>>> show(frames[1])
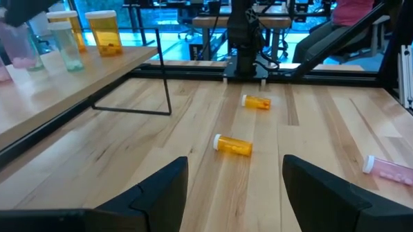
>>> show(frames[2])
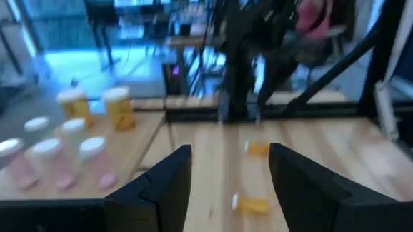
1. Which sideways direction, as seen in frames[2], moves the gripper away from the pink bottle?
right
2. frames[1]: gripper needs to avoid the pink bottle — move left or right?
left
